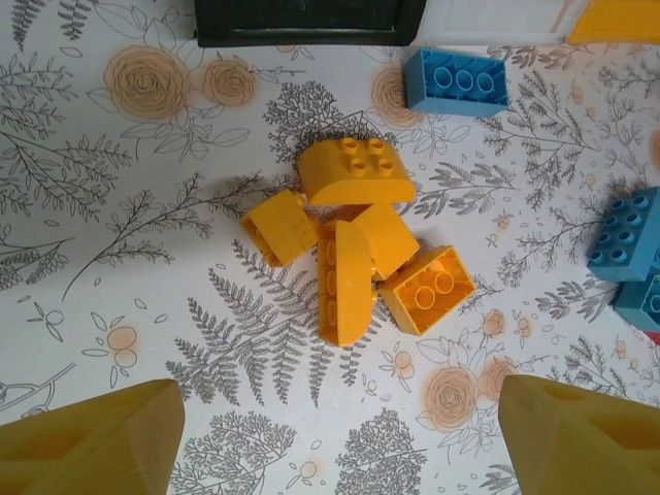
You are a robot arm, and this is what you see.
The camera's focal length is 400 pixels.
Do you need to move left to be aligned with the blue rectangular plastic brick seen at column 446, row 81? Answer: nope
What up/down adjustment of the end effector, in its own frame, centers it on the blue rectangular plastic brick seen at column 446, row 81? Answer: Move the gripper 5.6 centimetres up.
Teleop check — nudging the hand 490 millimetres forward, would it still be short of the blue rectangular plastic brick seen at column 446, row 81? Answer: nope
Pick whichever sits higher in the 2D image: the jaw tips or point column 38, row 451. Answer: The jaw tips are higher in the 2D image.
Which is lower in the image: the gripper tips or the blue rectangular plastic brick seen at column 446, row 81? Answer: In the image, the gripper tips appear lower than the blue rectangular plastic brick seen at column 446, row 81.
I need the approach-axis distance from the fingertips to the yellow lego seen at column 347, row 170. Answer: 13.7 centimetres in the pointing direction.
